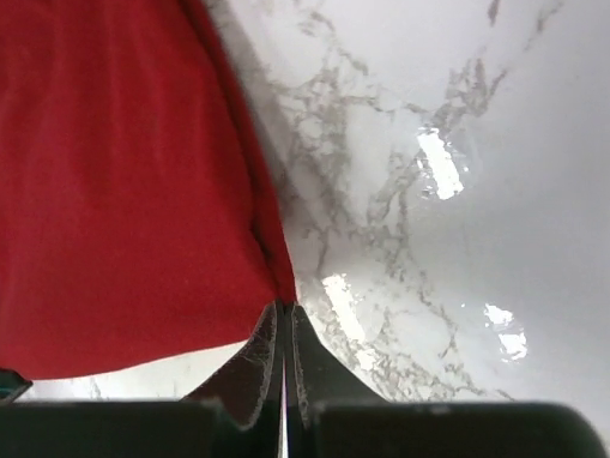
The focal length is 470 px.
Question: Which is nearer to the camera, would you say: the point at column 121, row 302 or the point at column 573, row 78?
Answer: The point at column 573, row 78.

Question: Which of these two is further from the camera: the point at column 218, row 54, the point at column 258, row 359?
Answer: The point at column 218, row 54.

Question: what is distance of the point at column 428, row 265 to the camera
(Unit: millimetres) No need to be exact.
Answer: 152 millimetres.

Question: From the camera, how far is the point at column 386, row 109 (millimetres)? No need to be exact.
Answer: 144 millimetres.

Question: Distance of the point at column 487, row 389 from the lens (millimetres)? No need to be exact.
Answer: 153 millimetres.

